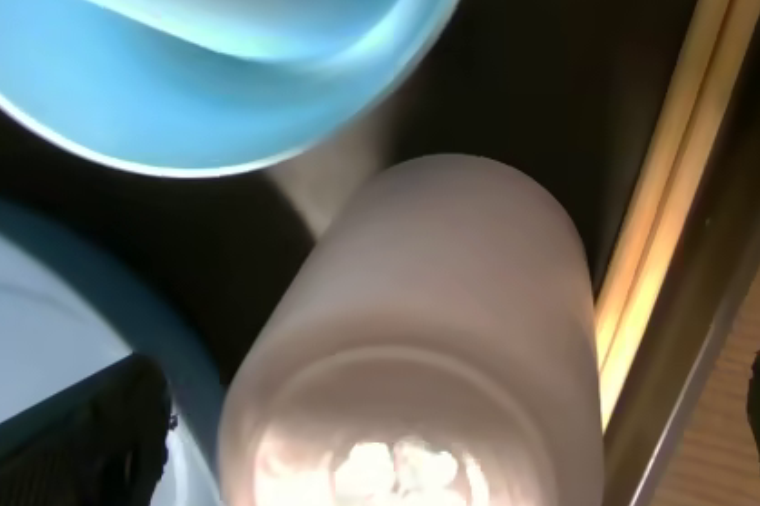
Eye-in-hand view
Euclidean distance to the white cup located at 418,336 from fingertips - 21 mm
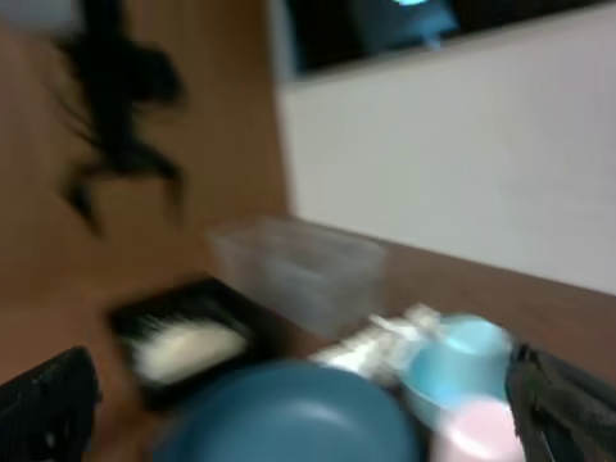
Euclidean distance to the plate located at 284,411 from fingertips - 345 mm
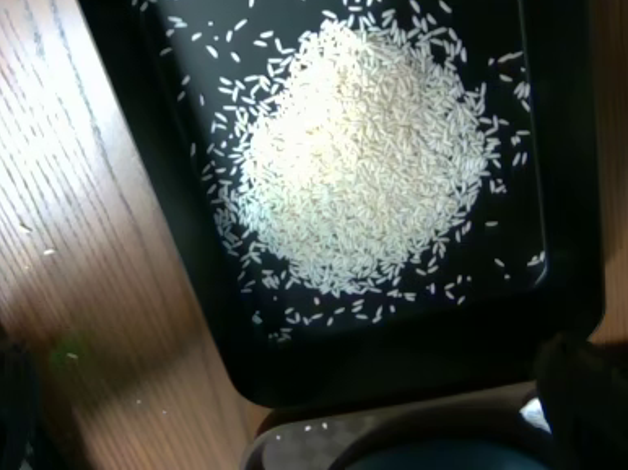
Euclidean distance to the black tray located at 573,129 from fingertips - 202 mm
